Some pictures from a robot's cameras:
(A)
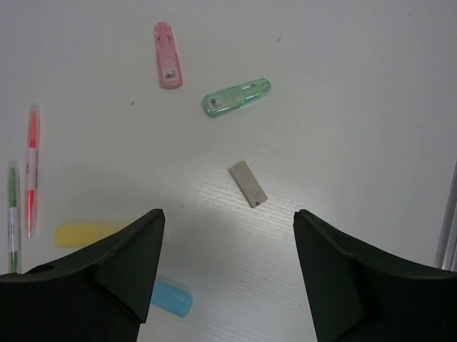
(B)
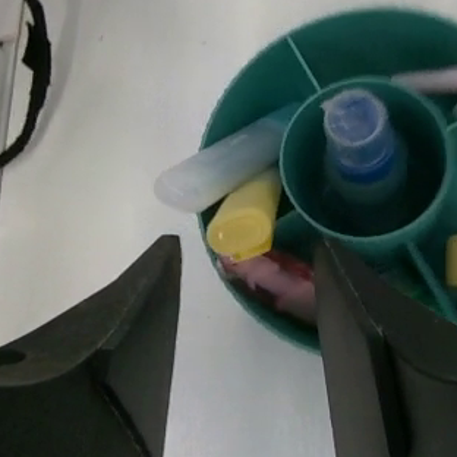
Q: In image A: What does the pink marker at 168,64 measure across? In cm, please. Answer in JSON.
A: {"answer_cm": 2.6}
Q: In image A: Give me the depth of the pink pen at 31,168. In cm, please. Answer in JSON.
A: {"answer_cm": 31.4}
